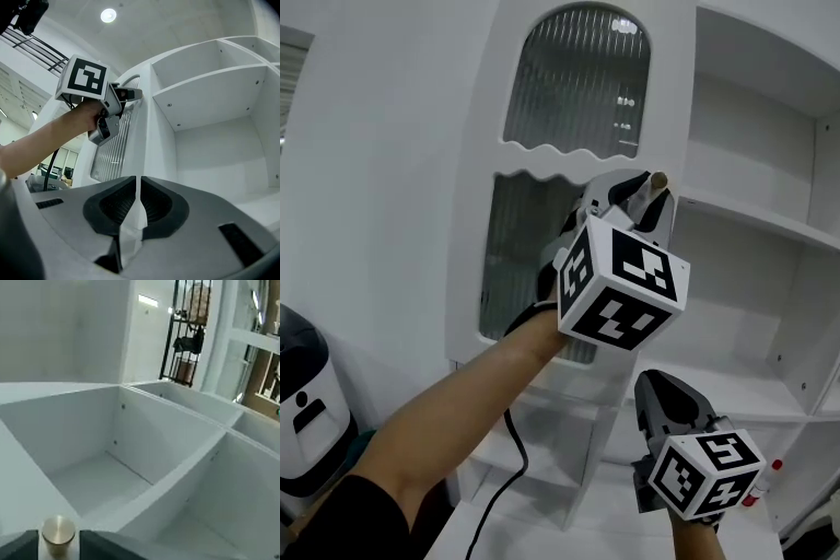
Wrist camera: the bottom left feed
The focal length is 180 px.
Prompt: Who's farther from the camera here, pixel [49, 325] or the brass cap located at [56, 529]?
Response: pixel [49, 325]

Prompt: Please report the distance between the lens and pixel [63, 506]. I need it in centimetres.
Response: ~12.8 cm

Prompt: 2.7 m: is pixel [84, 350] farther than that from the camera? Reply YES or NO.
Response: YES

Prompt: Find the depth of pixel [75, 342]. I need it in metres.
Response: ~3.775 m

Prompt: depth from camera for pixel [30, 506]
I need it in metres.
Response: ~0.115 m

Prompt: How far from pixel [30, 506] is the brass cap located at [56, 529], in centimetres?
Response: ~3.5 cm

